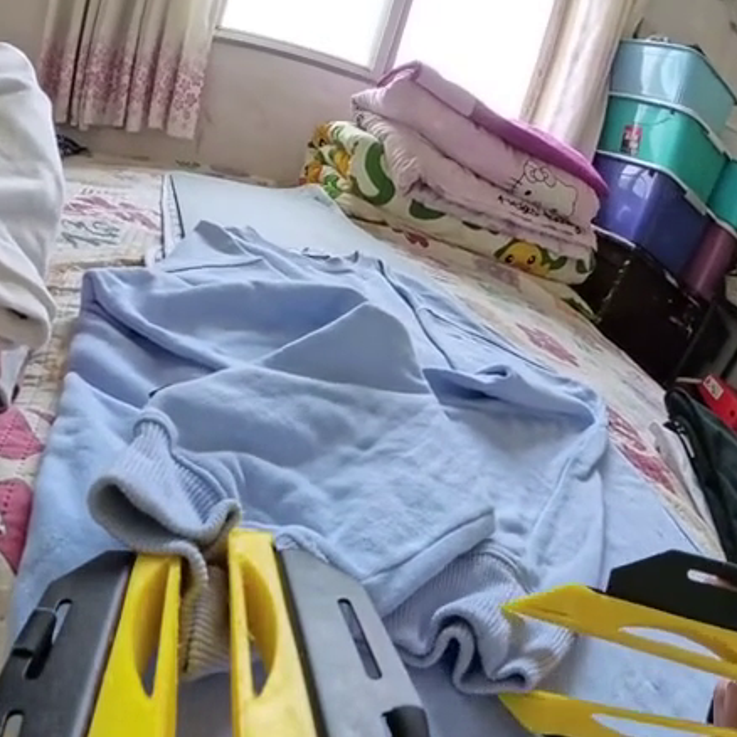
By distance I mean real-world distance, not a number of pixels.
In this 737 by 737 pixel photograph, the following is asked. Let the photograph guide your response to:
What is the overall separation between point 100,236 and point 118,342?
15.30 inches

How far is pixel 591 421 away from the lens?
0.550 meters

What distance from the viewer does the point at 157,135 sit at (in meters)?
1.726

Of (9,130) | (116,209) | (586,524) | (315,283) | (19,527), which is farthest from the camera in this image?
(116,209)

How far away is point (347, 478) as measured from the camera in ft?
0.859

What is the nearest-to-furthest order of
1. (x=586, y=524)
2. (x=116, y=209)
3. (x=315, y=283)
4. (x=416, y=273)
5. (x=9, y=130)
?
(x=9, y=130) → (x=586, y=524) → (x=315, y=283) → (x=116, y=209) → (x=416, y=273)

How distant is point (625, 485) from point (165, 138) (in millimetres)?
1944

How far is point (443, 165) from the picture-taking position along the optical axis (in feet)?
4.760

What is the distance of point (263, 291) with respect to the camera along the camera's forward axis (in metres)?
0.397

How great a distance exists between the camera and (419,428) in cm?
32.9

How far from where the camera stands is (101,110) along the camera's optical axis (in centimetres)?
156.6

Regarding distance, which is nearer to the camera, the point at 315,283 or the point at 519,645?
the point at 519,645

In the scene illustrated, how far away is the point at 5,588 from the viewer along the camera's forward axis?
130mm

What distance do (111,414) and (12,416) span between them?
0.201ft

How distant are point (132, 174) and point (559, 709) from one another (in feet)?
4.992

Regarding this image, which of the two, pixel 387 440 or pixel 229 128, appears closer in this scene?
pixel 387 440

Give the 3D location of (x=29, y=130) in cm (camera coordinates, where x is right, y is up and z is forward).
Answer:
(-19.4, 17.4, 24.4)

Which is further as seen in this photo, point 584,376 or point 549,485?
point 584,376

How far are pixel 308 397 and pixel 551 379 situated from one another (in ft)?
1.399

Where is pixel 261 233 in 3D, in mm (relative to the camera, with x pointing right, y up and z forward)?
(-169, 238, 812)

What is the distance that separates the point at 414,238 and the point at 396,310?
3.208 ft

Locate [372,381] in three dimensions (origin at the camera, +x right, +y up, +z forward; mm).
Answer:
(3, -9, 342)

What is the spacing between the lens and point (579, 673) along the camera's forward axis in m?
0.211
